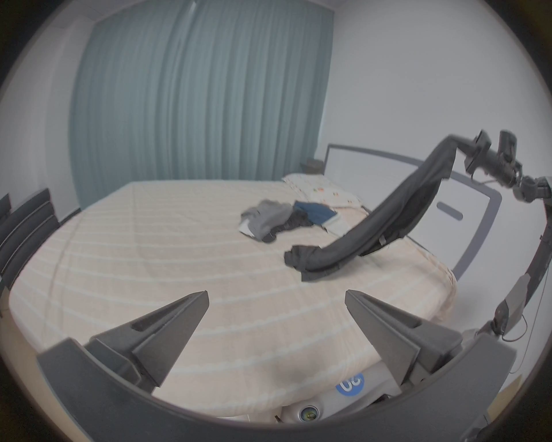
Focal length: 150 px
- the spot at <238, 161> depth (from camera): 155 cm
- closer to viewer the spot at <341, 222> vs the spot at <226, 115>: the spot at <341, 222>
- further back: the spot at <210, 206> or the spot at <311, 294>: the spot at <210, 206>
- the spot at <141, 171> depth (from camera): 129 cm
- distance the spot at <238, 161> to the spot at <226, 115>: 50 cm
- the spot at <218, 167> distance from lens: 153 cm
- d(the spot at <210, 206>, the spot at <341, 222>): 67 cm
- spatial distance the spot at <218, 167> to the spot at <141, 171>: 93 cm
